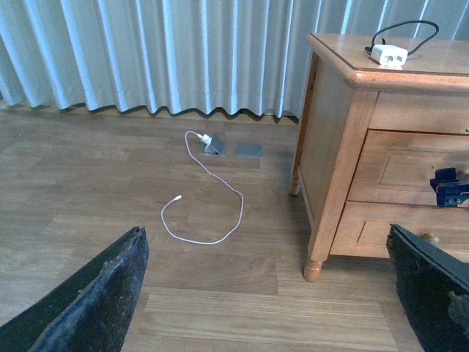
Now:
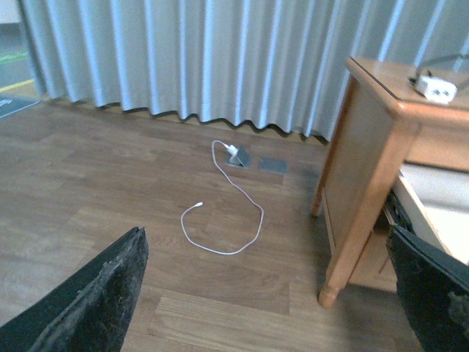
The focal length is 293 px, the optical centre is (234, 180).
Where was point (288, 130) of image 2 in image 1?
[260, 114]
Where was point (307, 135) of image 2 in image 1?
[279, 116]
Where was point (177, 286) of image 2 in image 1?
[164, 281]
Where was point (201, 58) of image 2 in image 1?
[163, 49]
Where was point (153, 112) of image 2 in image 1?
[121, 109]
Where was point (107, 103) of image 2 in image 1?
[71, 104]
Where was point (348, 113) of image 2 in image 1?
[313, 89]
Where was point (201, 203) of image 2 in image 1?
[180, 196]
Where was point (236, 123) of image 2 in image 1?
[207, 112]
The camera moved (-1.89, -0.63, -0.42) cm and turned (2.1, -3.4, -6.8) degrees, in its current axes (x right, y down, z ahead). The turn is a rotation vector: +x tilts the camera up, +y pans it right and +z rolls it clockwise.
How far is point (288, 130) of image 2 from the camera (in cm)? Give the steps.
Same point in image 1: (260, 114)
Lens distortion: small
With the camera's turn undone = (260, 114) rotated by (-2.1, 3.4, 6.8) degrees = (284, 129)
Disparity in x = 284 - 288 = -4 px, too small to triangulate
Depth by eye ≈ 156.2 cm
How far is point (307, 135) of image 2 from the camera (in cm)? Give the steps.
Same point in image 1: (279, 116)
Lens distortion: small
With the camera's turn undone = (279, 116) rotated by (-2.1, 3.4, 6.8) degrees = (303, 133)
Disparity in x = 303 - 307 = -4 px, too small to triangulate
Depth by eye ≈ 156.6 cm
